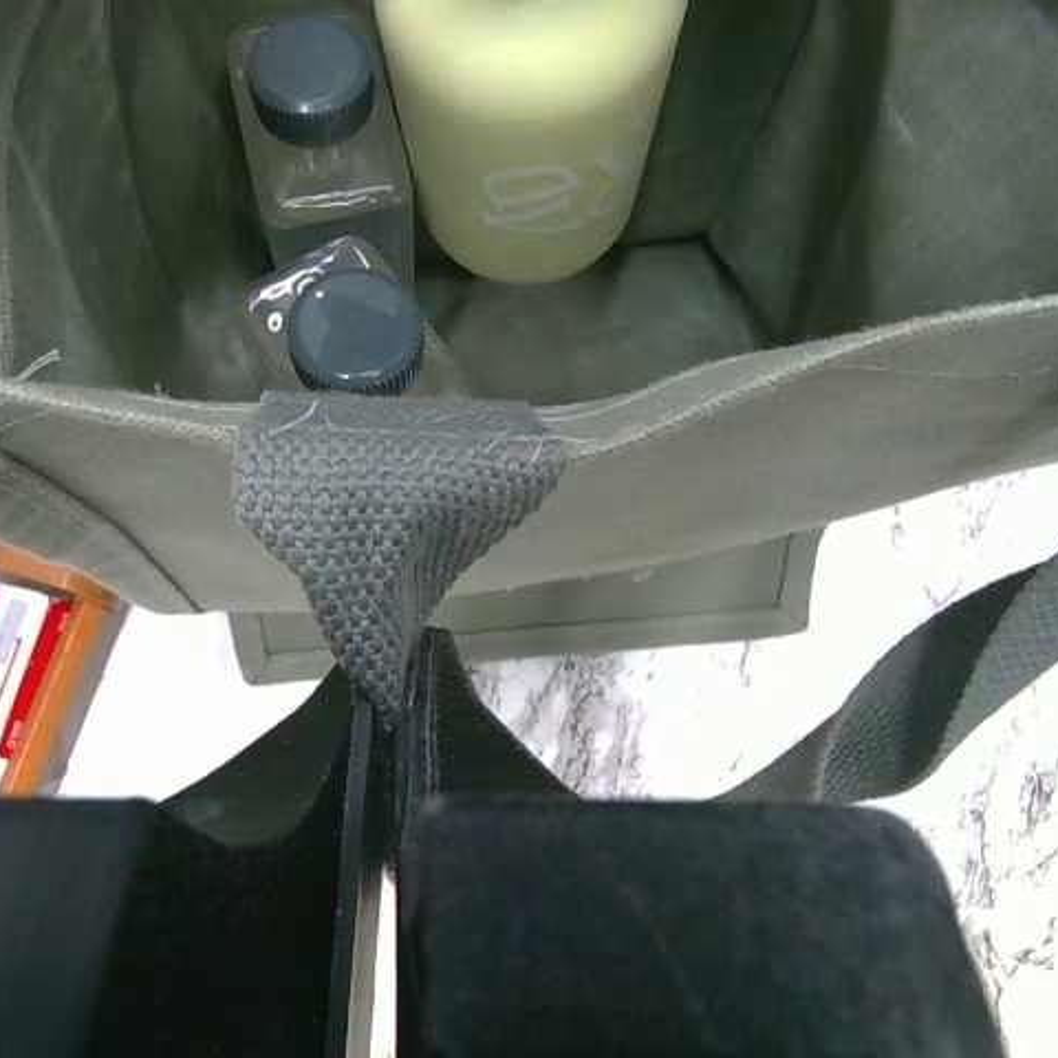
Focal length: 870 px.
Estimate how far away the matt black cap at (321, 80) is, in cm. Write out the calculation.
Physical size ≈ 3.4 cm
Edge pixels: (250, 80), (373, 80)
Size in pixels = 373 − 250 = 123 px
Depth = focal length × physical size / size in pixels = 870 × 3.4 / 123 = 24.0 cm
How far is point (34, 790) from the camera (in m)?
0.362
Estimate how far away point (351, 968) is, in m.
0.068
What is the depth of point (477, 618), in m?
0.372
